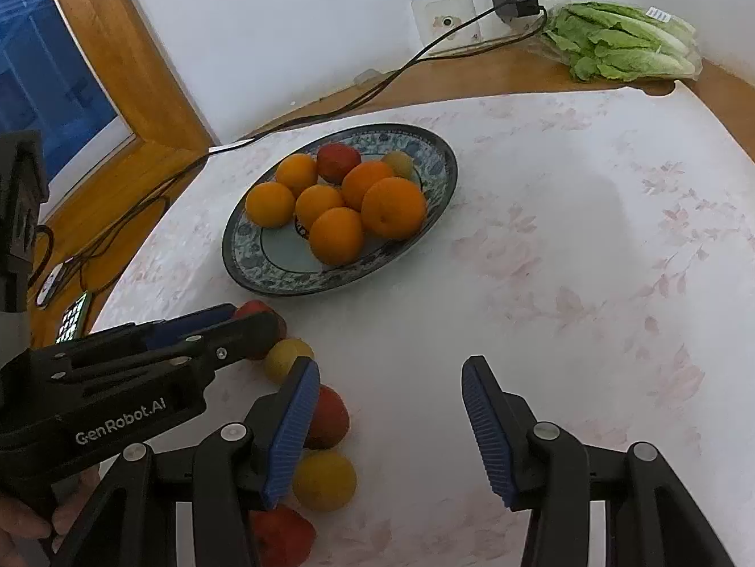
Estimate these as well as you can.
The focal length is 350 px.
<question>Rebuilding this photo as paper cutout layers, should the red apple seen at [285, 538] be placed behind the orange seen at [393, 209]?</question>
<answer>no</answer>
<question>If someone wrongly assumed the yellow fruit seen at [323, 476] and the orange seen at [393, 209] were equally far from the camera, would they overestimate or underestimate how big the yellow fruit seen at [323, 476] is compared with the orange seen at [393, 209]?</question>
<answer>overestimate</answer>
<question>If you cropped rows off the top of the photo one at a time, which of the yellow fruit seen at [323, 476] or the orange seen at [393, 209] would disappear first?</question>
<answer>the orange</answer>
